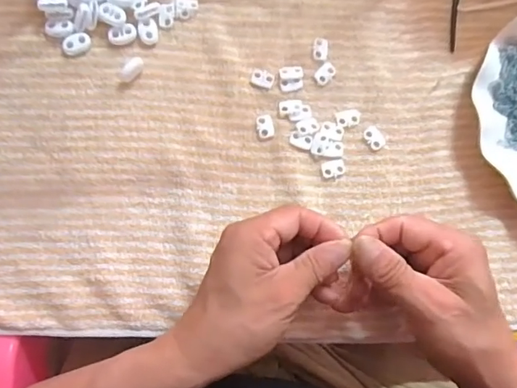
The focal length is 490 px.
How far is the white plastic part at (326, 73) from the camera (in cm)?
39.6
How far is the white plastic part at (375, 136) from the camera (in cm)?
39.1
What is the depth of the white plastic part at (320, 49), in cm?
39.7
